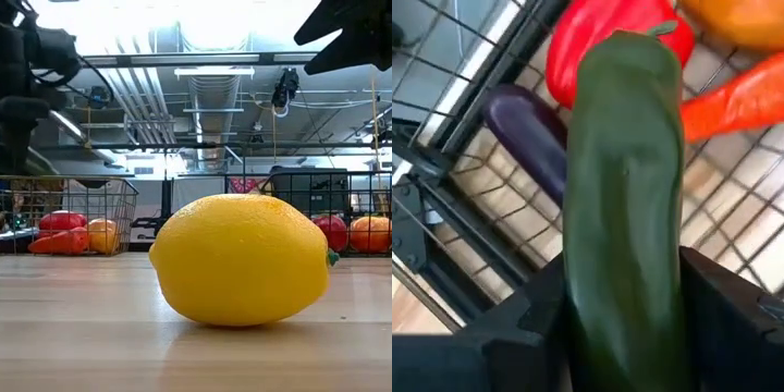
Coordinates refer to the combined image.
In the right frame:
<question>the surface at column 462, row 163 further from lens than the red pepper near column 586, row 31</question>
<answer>yep</answer>
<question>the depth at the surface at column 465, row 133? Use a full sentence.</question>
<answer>The surface at column 465, row 133 lies at roughly 281 mm from the camera.</answer>
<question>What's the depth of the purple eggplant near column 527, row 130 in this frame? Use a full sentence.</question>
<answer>The scene depth at the purple eggplant near column 527, row 130 is 237 mm.</answer>
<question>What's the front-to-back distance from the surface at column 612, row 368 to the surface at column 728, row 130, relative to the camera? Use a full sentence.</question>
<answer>Behind the surface at column 612, row 368, at a greater camera distance, sits the surface at column 728, row 130, by 137 mm.</answer>
